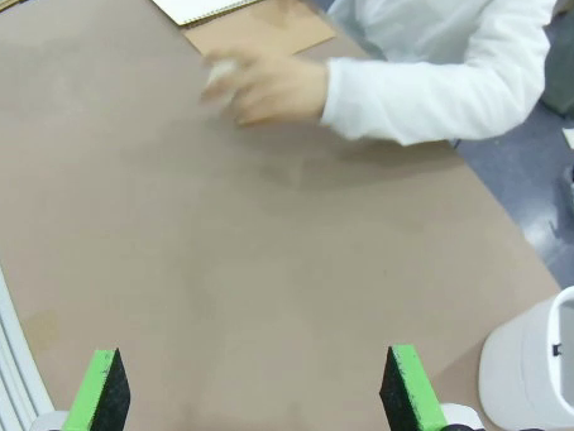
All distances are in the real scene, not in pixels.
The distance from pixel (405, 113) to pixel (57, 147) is 17.2 in.
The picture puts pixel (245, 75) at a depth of 18.9 in.
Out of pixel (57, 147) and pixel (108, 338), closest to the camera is pixel (108, 338).
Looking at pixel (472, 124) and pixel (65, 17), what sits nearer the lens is pixel (472, 124).
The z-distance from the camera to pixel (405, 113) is 19.9 in.
